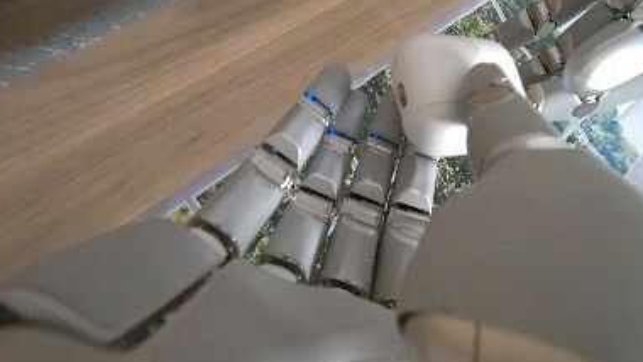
What distance separates the surface at (x=344, y=114) from the camera?
[A] 0.28 meters
[B] 0.15 meters
[B] 0.15 meters

Checking: how far is the surface at (x=219, y=318) from my camera right now?
[A] 0.07 meters
[B] 0.04 meters
[A] 0.07 meters

What's the camera depth reading for the surface at (x=29, y=2)?
[A] 0.47 meters
[B] 0.22 meters
[B] 0.22 meters

How much distance separates the camera from the surface at (x=374, y=66)?
[A] 0.34 meters
[B] 0.57 meters
[B] 0.57 meters

What's the camera depth reading for the surface at (x=386, y=80)?
[A] 0.90 meters
[B] 0.57 meters
[B] 0.57 meters

